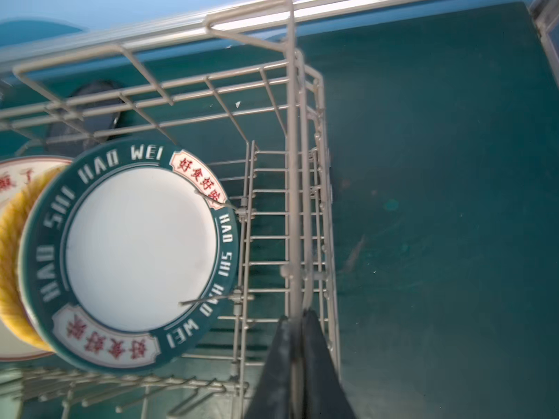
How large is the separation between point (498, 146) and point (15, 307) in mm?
515

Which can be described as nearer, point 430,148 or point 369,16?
point 430,148

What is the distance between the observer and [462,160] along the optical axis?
1.004ft

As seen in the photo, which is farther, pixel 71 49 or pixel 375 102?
pixel 71 49

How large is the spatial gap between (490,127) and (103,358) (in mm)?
480

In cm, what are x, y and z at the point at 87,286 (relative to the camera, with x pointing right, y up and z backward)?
(-14.3, -5.3, -18.8)

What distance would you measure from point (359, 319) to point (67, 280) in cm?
28.5

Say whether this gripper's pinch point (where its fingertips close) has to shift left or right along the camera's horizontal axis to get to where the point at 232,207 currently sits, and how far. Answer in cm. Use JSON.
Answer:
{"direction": "left", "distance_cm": 4.9}

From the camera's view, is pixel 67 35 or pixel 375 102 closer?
pixel 375 102

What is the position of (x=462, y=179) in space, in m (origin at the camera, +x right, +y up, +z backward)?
(0.245, 0.037, -0.300)

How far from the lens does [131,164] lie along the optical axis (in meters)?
0.21

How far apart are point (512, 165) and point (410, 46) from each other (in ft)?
0.77

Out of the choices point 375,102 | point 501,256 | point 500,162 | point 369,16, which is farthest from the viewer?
point 369,16

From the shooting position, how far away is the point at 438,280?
0.28 m

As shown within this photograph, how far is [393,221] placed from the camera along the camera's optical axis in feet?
1.02

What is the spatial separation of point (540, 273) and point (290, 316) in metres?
0.34

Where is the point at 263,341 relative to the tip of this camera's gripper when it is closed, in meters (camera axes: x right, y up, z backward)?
(-0.022, -0.111, -0.213)

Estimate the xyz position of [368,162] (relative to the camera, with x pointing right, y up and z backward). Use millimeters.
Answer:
(132, 67, -338)

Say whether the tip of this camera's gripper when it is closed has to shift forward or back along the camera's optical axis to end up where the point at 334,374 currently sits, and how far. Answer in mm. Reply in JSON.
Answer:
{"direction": "back", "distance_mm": 36}

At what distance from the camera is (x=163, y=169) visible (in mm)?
220

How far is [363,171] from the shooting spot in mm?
336

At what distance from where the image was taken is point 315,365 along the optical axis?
0.212 feet

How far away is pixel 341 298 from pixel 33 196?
1.040 ft

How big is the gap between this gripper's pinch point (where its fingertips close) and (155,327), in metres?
0.15

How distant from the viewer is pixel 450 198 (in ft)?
0.98

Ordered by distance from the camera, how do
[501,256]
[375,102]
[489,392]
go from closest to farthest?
[489,392]
[501,256]
[375,102]

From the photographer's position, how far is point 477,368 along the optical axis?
9.99 inches
